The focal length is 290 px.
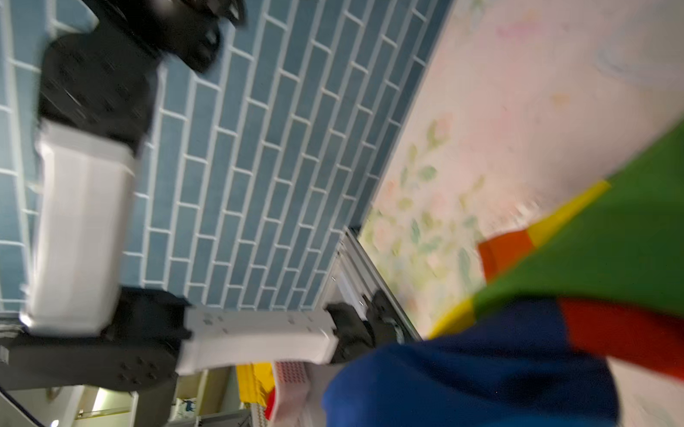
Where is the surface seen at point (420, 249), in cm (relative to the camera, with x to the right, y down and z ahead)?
(14.0, 6.0, 49.6)

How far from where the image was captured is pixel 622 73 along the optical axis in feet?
0.921

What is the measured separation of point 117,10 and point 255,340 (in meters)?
0.314

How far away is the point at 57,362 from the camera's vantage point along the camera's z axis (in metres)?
0.275

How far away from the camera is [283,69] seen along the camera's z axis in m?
0.550

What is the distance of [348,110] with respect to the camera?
0.626 meters

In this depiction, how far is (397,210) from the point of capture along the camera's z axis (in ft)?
1.878

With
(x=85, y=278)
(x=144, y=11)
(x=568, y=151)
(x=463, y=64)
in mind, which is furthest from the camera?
(x=463, y=64)

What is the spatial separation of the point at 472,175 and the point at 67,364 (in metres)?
0.500

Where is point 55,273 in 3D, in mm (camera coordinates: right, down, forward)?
(-236, 48, 262)

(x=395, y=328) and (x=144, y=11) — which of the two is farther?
(x=395, y=328)

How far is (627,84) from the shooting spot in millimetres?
276

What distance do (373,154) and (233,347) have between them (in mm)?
485

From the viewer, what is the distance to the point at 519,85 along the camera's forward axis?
15.07 inches

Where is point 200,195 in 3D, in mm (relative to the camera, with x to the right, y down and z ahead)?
(-272, -29, 603)

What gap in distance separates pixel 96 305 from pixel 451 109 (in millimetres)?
518

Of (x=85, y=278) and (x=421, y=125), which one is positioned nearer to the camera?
(x=85, y=278)

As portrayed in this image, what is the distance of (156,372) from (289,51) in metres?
0.489

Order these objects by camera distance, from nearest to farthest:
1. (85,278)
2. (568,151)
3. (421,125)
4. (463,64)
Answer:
(85,278)
(568,151)
(463,64)
(421,125)

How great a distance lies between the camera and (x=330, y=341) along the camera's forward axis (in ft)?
1.381

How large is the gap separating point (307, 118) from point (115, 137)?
39.4 cm

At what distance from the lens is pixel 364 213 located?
0.753m
